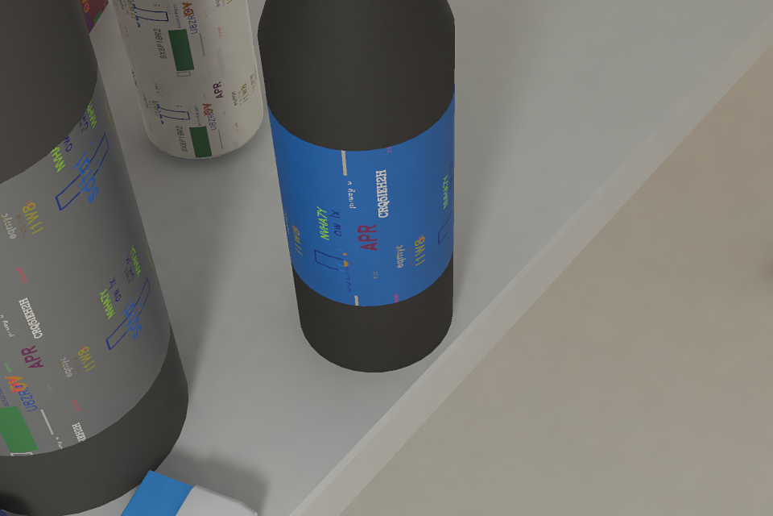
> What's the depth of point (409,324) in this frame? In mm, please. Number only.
434
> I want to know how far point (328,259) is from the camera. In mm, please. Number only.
407
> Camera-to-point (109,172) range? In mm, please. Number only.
342
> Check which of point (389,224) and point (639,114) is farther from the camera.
point (639,114)
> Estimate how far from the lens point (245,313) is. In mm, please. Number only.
472
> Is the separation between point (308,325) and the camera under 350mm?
no
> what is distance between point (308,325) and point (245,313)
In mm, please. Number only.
34
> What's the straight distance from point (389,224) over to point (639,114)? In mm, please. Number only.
192
